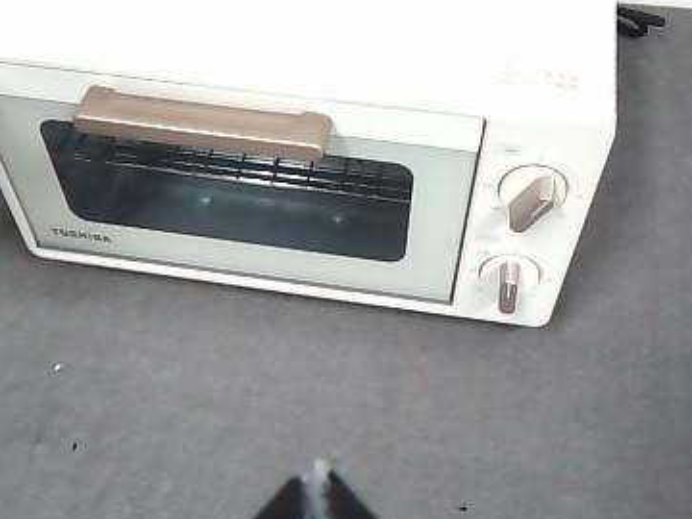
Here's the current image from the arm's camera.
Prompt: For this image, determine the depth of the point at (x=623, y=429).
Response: Approximately 56.4 cm.

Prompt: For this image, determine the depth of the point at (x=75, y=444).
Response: Approximately 54.2 cm.

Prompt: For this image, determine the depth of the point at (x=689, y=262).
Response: Approximately 65.4 cm.

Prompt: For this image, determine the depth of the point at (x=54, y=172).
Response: Approximately 53.5 cm.

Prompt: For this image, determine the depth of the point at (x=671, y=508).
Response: Approximately 53.1 cm.

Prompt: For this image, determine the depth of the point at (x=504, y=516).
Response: Approximately 52.3 cm.

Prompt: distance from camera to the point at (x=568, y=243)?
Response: Approximately 51.0 cm.

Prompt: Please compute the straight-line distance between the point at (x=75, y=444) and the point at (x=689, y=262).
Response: Approximately 45.6 cm.

